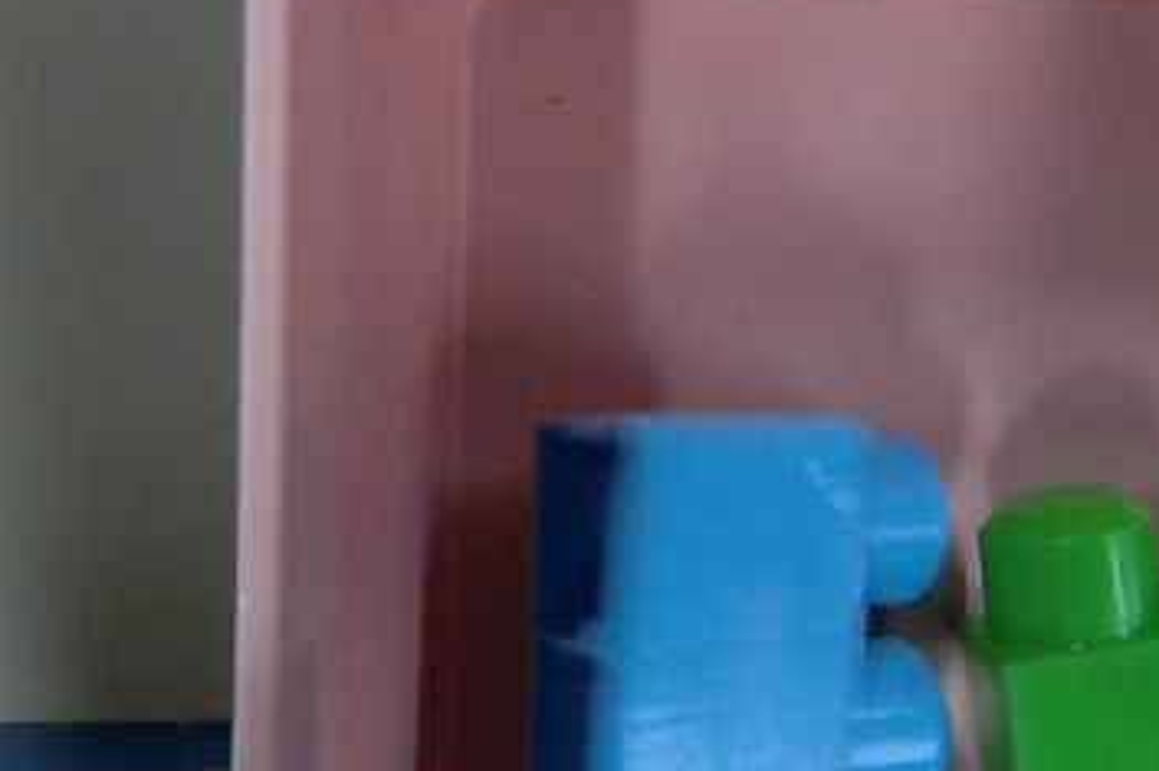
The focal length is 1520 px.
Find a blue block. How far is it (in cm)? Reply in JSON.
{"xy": [727, 723], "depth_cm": 19.9}
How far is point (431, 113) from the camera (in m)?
0.217
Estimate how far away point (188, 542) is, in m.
0.244
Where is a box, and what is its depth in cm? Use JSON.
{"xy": [1055, 83], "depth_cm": 25.4}
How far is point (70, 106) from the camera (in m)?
0.241
